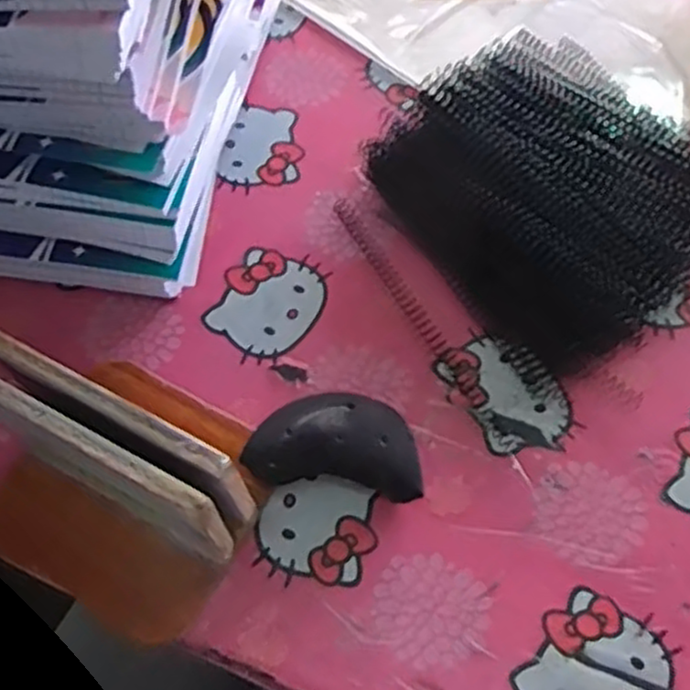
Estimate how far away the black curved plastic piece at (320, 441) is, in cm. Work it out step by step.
Edge pixels: (241, 452), (422, 476)
Physical size ≈ 11.4 cm
Size in pixels = √((422 - 241)² + (476 - 452)²) = 183 px
Focal length ≈ 730 px
Depth = focal length · physical size / size in pixels = 730 · 11.4 / 183 = 45.5 cm
